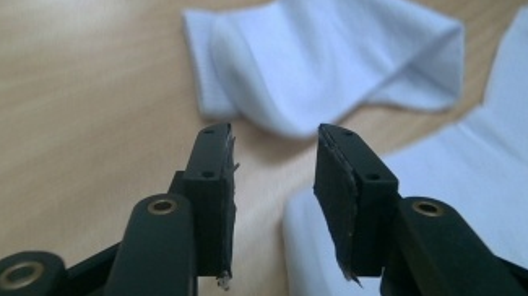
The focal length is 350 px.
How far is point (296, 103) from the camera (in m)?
0.177
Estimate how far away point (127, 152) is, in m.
0.161
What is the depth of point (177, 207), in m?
0.076
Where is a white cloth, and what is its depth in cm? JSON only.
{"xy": [341, 46], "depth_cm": 18.7}
